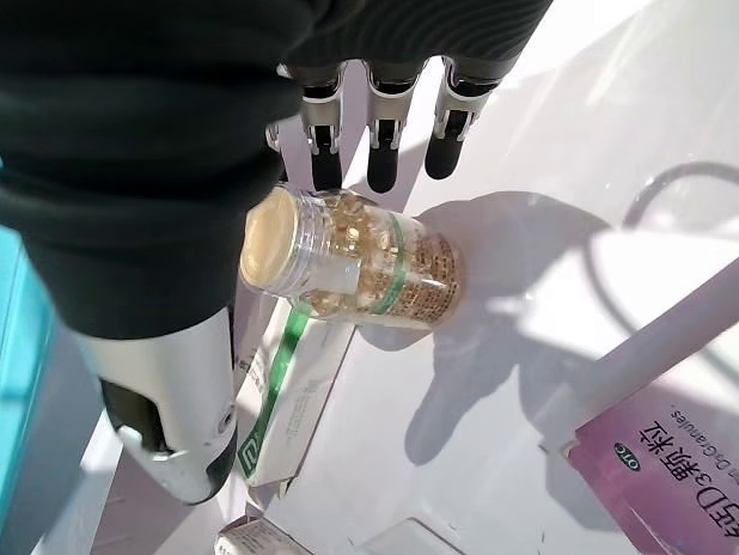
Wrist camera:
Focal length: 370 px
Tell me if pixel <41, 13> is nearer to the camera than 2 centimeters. No
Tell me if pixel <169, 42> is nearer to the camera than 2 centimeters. No
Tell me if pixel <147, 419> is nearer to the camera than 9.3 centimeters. Yes
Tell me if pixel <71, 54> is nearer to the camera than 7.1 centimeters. Yes
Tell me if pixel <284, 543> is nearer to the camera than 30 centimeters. Yes
